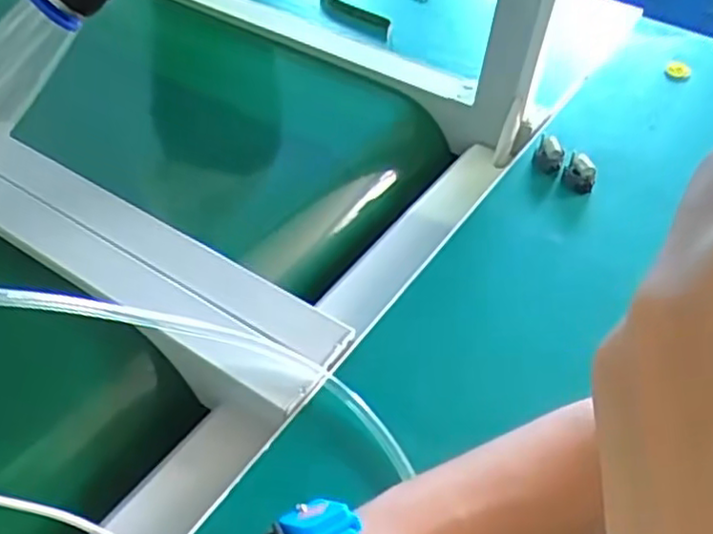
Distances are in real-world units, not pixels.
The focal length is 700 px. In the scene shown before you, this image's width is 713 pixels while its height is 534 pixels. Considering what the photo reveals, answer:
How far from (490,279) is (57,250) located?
0.319m

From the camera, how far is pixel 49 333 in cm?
37.6

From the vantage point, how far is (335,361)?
45.2 centimetres

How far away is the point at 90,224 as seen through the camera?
1.719 ft

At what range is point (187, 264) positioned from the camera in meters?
0.501

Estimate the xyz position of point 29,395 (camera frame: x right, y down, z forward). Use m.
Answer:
(-0.187, 0.073, 0.390)

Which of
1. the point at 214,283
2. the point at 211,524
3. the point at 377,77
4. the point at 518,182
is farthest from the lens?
the point at 377,77

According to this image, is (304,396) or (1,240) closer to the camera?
(304,396)

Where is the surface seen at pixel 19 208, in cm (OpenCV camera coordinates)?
(-26.2, -4.6, 53.0)

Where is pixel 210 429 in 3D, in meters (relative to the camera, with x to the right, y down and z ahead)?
(-0.095, 0.106, 0.448)

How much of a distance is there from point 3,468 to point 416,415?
0.248 metres

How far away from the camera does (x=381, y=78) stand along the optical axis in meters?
0.711

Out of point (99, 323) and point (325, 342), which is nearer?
point (99, 323)

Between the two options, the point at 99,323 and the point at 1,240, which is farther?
the point at 1,240

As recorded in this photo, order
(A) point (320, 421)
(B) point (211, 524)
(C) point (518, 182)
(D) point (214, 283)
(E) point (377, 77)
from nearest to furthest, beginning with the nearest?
1. (B) point (211, 524)
2. (A) point (320, 421)
3. (D) point (214, 283)
4. (C) point (518, 182)
5. (E) point (377, 77)

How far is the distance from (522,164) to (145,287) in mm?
337

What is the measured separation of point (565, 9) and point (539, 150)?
31.0cm

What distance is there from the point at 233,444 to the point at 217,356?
56mm

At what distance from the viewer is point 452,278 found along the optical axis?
0.518 meters

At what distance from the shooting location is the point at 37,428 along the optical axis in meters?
0.403

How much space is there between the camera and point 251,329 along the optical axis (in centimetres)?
46.0

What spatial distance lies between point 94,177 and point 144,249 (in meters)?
1.503

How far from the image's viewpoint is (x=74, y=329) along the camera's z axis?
387 millimetres
